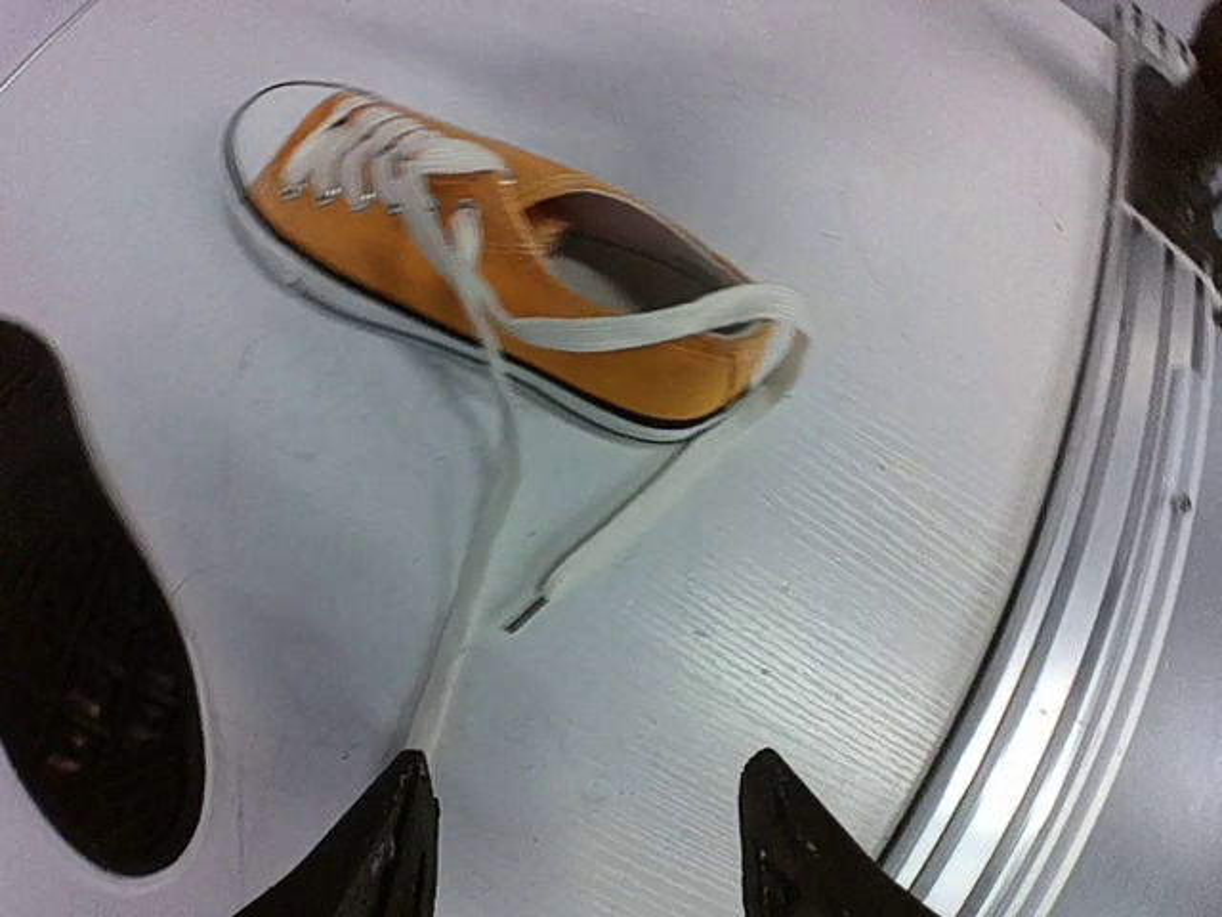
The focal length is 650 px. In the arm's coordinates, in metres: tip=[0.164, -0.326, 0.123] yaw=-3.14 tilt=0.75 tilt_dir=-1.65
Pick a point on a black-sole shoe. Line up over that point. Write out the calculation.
Black-sole shoe: pixel (100, 705)
Spot straight below the gripper: (570, 705)
Error right in the picture ≈ -0.153 m
Error up in the picture ≈ -0.012 m
Picture right, in the arm's axes = (cos(yaw), sin(yaw)) = (cos(-3.14), sin(-3.14)) = (-1.000, -0.002)
Picture up, in the arm's axes = (-sin(yaw), cos(yaw)) = (0.002, -1.000)
Move = error right * picture right + error up * picture up = -0.153 * (-1.000, -0.002) + (-0.012) * (0.002, -1.000) = (0.153, 0.012) m
Goal = tip + move = (0.164, -0.326) + (0.153, 0.012) = (0.317, -0.314) m
Length of the move = sqrt(0.153^2 + 0.012^2) = 0.153 m
Lined up to begin with (within 0.02 m)? 0.153 >= 0.02, so no
